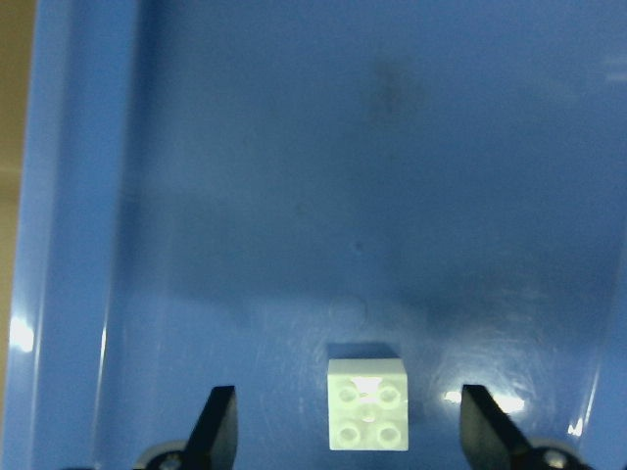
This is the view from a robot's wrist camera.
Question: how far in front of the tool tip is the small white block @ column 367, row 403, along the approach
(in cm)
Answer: 2.6 cm

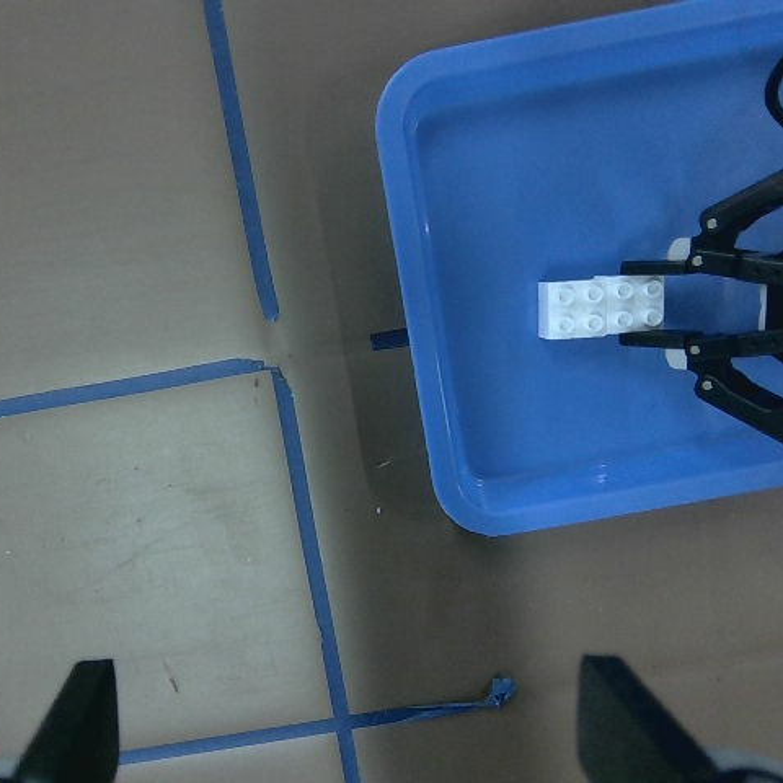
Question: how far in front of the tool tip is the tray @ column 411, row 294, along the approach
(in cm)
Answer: 26.0 cm

